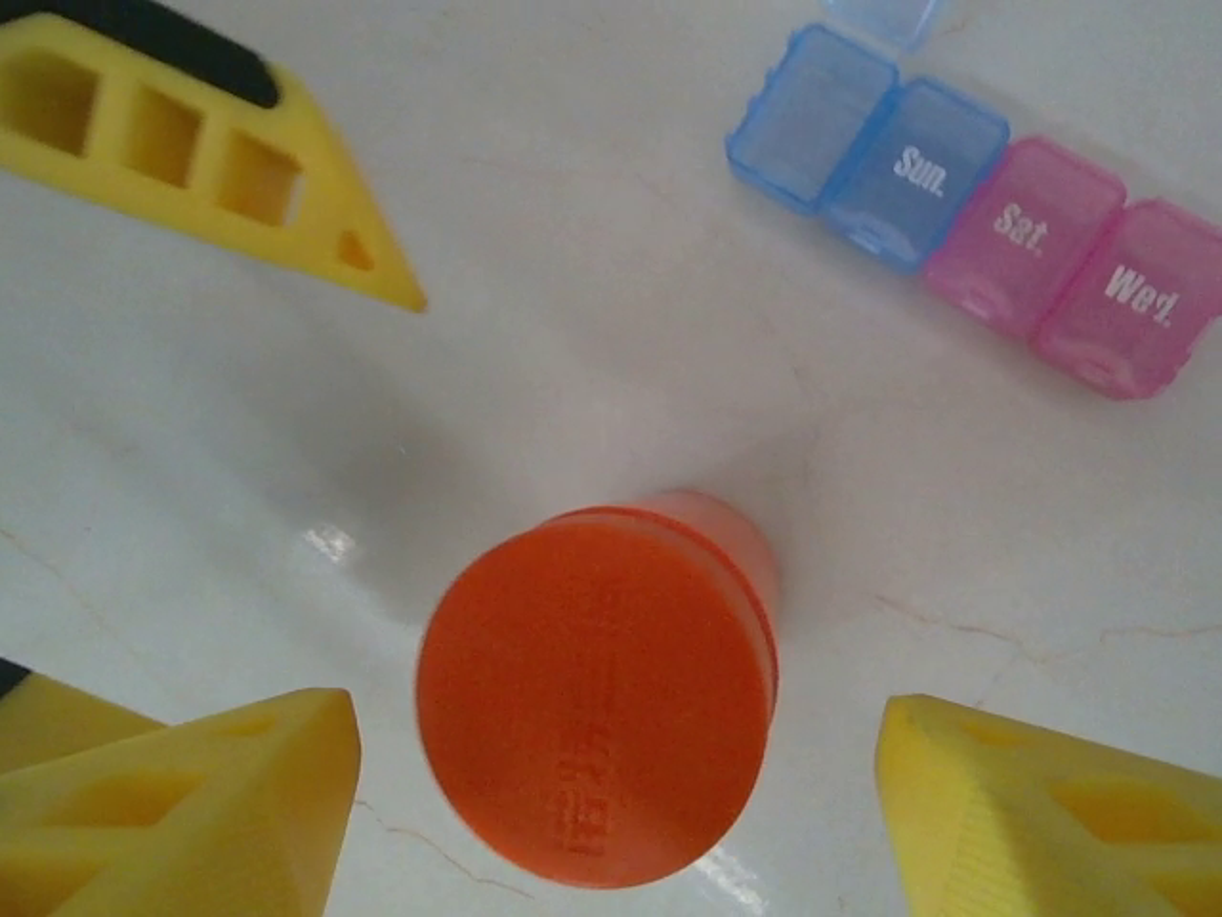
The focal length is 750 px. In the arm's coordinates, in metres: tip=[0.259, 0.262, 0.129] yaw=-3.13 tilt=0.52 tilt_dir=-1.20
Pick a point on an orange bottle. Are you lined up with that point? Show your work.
Orange bottle: at (594, 717)
Spot straight below the gripper: (626, 711)
Offset right in the image: about -0.004 m
Offset up in the image: about -0.001 m
Image right, in the arm's axes = (cos(yaw), sin(yaw)) = (cos(-3.13), sin(-3.13)) = (-1.000, -0.012)
Image up, in the arm's axes = (-sin(yaw), cos(yaw)) = (0.012, -1.000)
Move = offset right * image right + offset up * image up = -0.004 * (-1.000, -0.012) + (-0.001) * (0.012, -1.000) = (0.004, 0.001) m
Goal = tip + move = (0.259, 0.262) + (0.004, 0.001) = (0.263, 0.263) m
Length of the move = sqrt(0.004^2 + 0.001^2) = 0.004 m
Lined up (within 0.02 m)? 0.004 < 0.02, so yes
